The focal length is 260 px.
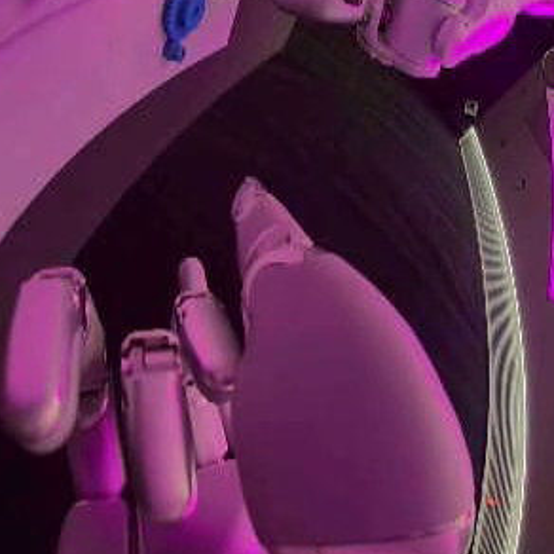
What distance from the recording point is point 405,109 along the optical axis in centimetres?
183.1

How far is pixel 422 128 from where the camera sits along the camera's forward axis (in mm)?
1849

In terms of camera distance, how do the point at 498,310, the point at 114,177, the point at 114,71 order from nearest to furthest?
the point at 114,71 < the point at 114,177 < the point at 498,310

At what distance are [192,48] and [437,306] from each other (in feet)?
4.087

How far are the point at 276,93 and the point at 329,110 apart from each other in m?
0.313

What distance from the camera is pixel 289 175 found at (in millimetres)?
968

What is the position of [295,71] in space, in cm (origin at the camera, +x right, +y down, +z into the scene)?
(11.0, -96.1, 132.4)

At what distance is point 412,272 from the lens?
1.086m

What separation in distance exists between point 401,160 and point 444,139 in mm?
1192

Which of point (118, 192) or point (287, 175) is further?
point (287, 175)

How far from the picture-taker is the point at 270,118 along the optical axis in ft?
3.469

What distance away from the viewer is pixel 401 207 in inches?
48.33

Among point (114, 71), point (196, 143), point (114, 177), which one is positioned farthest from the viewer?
point (196, 143)

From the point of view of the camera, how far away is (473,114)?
2259mm

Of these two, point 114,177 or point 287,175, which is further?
point 287,175

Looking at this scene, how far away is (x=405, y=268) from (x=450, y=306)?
1.179 ft

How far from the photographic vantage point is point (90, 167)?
216 mm

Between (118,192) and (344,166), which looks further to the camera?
(344,166)

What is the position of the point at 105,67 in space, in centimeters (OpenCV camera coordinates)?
(-14.4, -14.9, 16.4)

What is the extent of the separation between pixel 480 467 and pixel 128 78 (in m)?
1.591

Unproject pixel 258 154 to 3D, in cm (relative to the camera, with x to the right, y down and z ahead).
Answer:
(-6.7, -37.7, 94.5)

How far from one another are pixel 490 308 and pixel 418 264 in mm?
706

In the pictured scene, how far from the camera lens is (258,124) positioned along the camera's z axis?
101.4 cm
